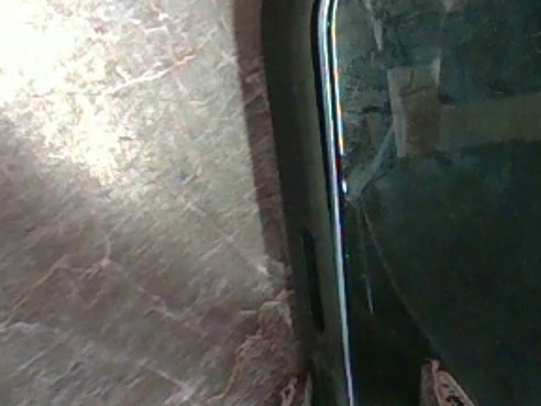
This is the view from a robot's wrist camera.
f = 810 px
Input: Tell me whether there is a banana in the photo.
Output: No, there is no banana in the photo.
Input: More than 0.3 meters between the camera and the phone at column 485, row 176? Return a boolean.
Output: False
Input: What's the straight distance from the phone at column 485, row 176 over to the spot at pixel column 296, row 294?
Output: The distance is about 0.040 meters.
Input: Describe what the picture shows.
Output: A close-up of a dark, glossy, phone-like object with a rounded edge lies on a grey, veined, marble-look surface with a bright patch of light at the upper left.
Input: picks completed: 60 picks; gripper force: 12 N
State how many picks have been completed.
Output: 60 picks have been completed.
